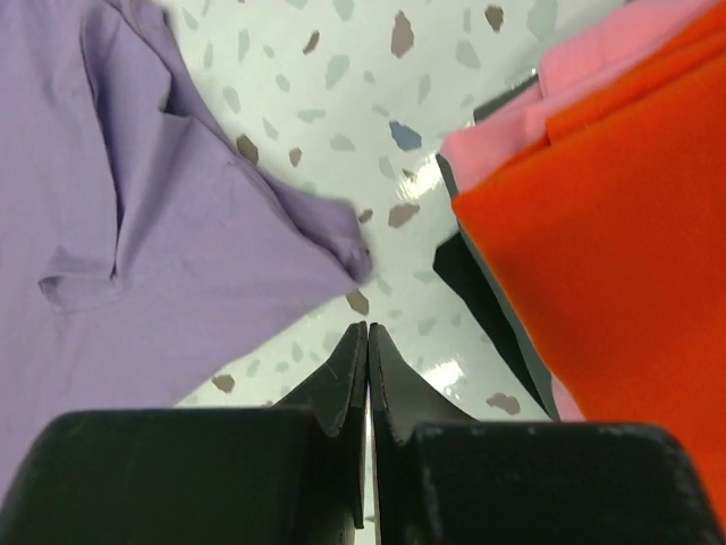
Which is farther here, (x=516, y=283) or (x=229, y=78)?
(x=229, y=78)

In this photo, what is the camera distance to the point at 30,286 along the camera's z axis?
370mm

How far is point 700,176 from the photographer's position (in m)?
0.142

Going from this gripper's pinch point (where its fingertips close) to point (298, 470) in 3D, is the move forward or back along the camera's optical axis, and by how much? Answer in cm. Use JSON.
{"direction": "back", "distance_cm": 11.4}

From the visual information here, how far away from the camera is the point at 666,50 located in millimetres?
156

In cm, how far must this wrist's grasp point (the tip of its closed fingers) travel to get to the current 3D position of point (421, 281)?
12.3

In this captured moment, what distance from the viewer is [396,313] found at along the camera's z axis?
10.88 inches

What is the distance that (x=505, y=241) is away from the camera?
0.151 metres

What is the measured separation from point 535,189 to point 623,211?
0.030 metres

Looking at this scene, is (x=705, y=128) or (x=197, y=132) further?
(x=197, y=132)

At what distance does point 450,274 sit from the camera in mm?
231

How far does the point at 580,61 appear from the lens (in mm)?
177

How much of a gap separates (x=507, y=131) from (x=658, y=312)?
86 mm

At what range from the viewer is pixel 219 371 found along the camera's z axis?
329mm

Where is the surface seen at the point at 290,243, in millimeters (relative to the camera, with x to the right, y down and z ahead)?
(-52, -23, 288)

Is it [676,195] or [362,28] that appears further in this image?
[362,28]

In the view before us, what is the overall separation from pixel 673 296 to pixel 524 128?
0.269 feet

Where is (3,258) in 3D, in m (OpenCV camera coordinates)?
(-0.313, -0.018, 0.374)

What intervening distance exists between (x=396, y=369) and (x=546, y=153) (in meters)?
0.091

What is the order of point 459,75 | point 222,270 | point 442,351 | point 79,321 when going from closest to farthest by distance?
point 459,75
point 442,351
point 222,270
point 79,321

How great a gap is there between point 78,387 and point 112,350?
59 millimetres

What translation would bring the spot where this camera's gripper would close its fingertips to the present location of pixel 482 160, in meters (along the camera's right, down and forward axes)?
(0.044, -0.064, 0.022)

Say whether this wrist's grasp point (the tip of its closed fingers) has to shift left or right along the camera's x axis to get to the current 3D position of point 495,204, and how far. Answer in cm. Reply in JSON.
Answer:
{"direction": "right", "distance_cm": 4.2}

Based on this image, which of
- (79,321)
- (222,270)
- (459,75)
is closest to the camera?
(459,75)

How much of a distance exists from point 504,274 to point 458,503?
132 mm

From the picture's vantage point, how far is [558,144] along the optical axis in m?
0.145

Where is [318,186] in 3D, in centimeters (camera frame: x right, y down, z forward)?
(-3.3, -5.7, 27.5)
